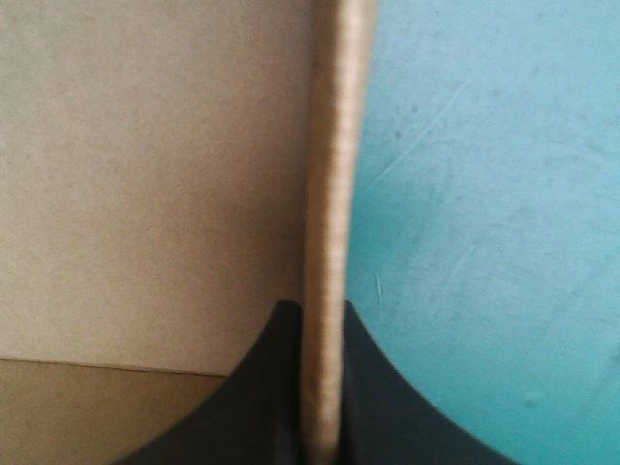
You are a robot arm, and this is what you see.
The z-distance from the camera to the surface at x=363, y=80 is 0.151 m.
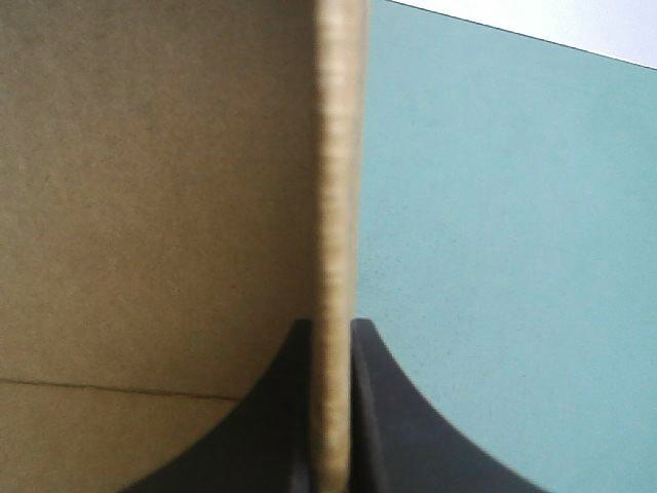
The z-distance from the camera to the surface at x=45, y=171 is 0.157 m.
